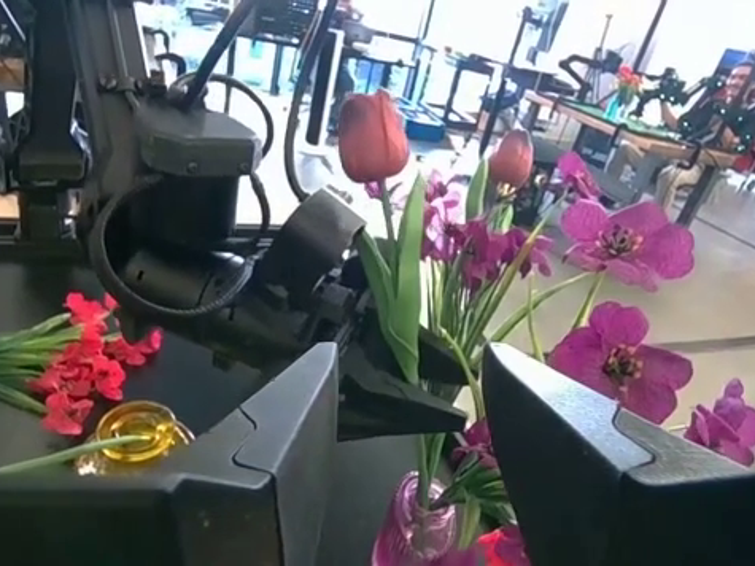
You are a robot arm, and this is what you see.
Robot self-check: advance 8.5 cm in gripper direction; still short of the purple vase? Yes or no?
yes

